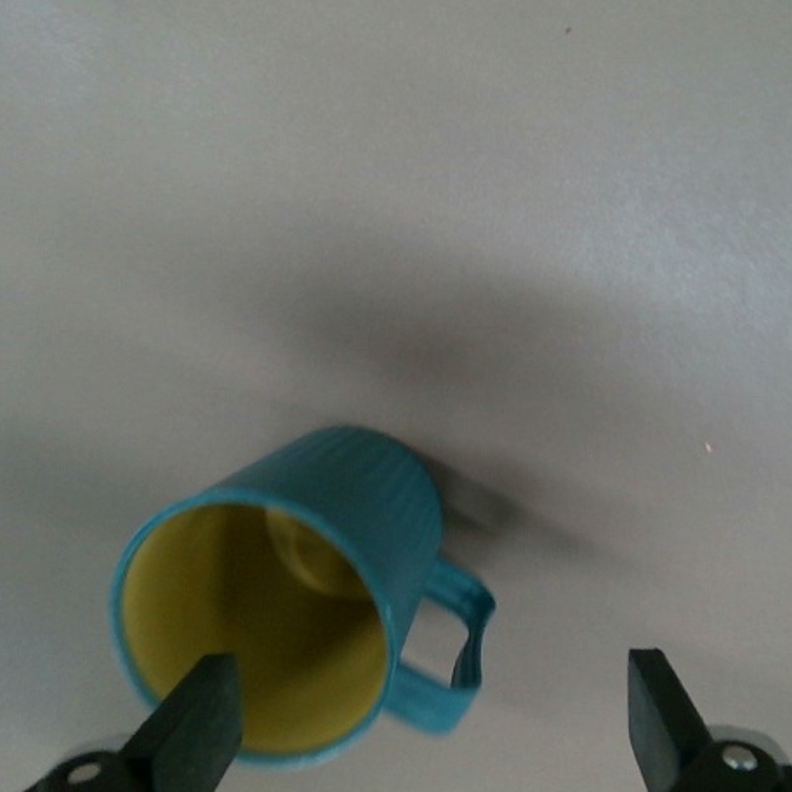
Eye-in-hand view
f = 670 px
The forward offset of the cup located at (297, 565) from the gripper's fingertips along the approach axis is 4.4 inches.
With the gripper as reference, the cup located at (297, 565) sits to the left.
